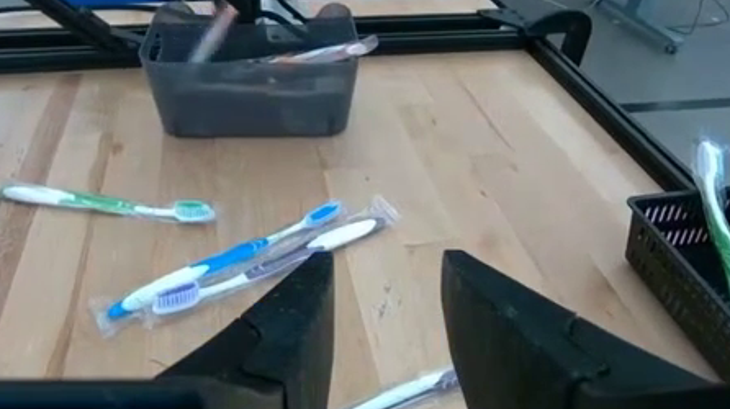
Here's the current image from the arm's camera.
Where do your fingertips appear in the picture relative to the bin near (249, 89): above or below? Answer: Below.
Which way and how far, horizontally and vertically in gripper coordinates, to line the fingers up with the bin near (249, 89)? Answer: Left: 8.8 cm, then down: 3.3 cm.
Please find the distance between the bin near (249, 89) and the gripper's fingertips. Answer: Approx. 38.6 cm.
